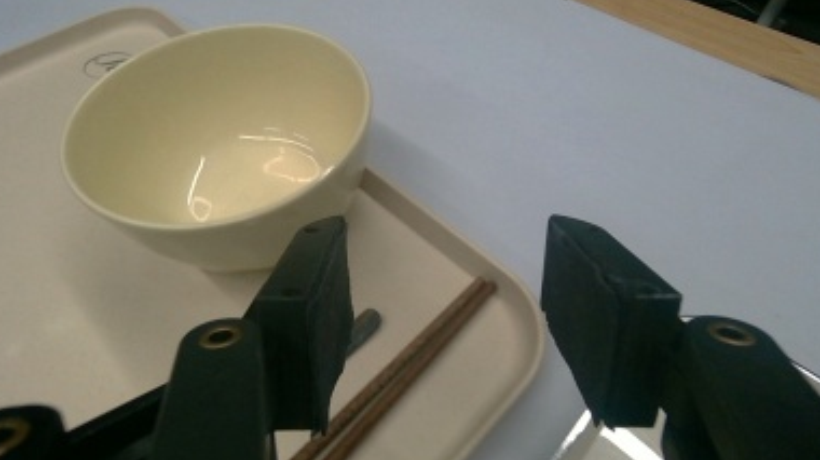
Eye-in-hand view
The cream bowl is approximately 11 cm in width.
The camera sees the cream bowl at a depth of 25 cm.
